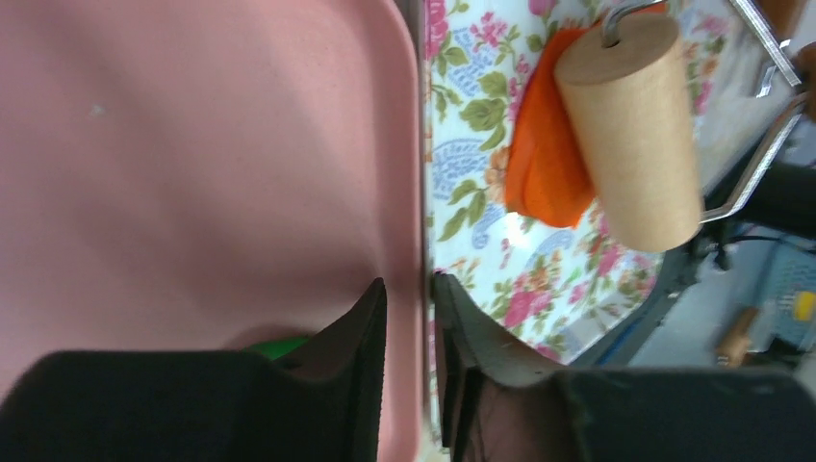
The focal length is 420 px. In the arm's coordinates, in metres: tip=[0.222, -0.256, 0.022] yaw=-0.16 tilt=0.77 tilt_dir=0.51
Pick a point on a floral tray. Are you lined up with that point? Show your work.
Floral tray: pixel (556, 281)
Spot straight below the gripper: (405, 278)
Error right in the image ≈ 0.114 m
Error up in the image ≈ -0.044 m
Image right, in the arm's axes = (cos(yaw), sin(yaw)) = (cos(-0.16), sin(-0.16)) = (0.987, -0.159)
Image up, in the arm's axes = (-sin(yaw), cos(yaw)) = (0.159, 0.987)
Move = error right · image right + error up · image up = 0.114 · (0.987, -0.159) + (-0.044) · (0.159, 0.987) = (0.106, -0.062) m
New position = tip + move = (0.222, -0.256) + (0.106, -0.062) = (0.328, -0.318) m
Length of the move = √(0.106² + (-0.062)²) = 0.123 m
Lined up (within 0.02 m)? 0.123 ≥ 0.02, so no
